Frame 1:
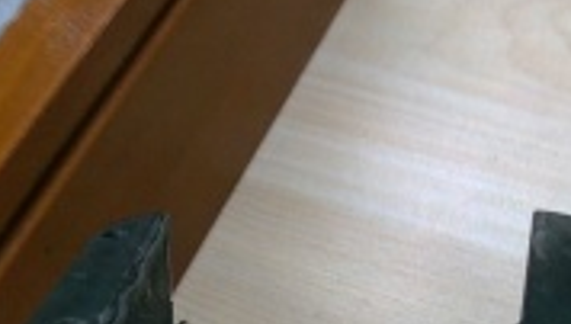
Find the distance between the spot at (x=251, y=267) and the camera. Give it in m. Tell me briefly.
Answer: It's 0.167 metres away.
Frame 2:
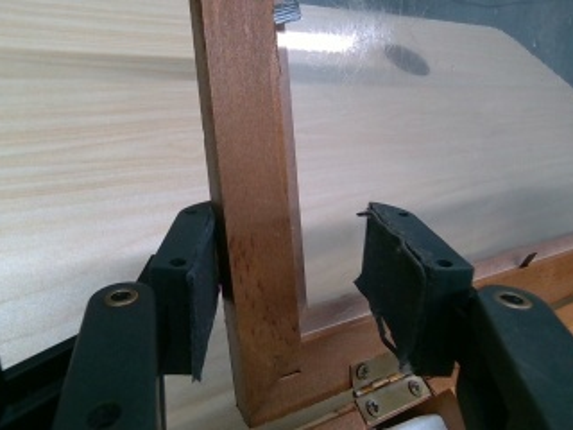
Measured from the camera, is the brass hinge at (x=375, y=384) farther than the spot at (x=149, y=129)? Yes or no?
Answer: No
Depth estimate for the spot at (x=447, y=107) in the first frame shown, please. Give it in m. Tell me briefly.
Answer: It's about 0.178 metres away.
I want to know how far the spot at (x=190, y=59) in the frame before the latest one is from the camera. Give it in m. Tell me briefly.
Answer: It's roughly 0.153 metres from the lens.
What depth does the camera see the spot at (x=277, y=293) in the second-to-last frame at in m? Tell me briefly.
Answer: About 0.162 metres.
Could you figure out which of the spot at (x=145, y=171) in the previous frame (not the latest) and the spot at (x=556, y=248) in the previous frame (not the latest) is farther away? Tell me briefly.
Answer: The farther one is the spot at (x=145, y=171) in the previous frame (not the latest).
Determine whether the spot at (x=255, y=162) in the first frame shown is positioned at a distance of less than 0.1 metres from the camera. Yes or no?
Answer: No
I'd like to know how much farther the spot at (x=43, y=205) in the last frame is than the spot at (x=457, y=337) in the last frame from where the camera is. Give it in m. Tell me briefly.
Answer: Depth difference is 0.084 metres.
